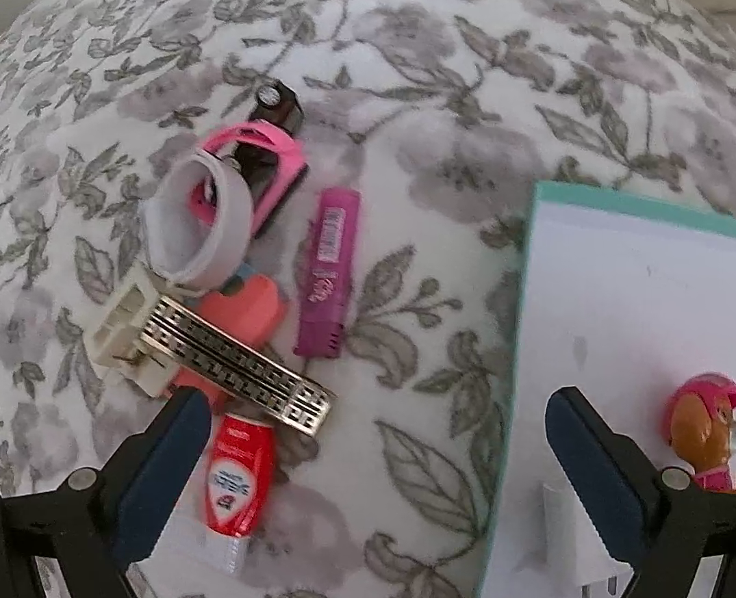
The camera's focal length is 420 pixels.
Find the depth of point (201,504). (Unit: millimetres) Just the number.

168

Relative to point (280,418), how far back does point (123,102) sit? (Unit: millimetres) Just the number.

75

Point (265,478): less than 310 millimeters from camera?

Yes.

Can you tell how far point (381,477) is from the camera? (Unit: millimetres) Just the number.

165

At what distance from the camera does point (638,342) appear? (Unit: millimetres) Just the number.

162

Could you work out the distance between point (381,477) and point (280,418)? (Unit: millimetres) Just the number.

49

